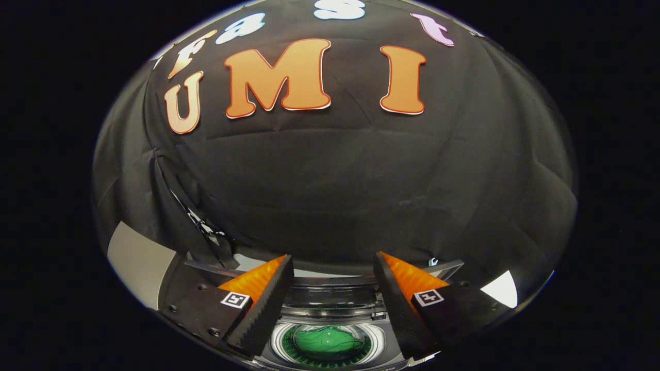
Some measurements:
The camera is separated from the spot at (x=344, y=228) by 81cm.
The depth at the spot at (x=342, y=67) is 42cm.
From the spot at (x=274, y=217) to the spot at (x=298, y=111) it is 59cm.
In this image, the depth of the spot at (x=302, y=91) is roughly 47cm.
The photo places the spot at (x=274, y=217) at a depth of 80cm.
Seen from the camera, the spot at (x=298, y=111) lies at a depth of 51cm.
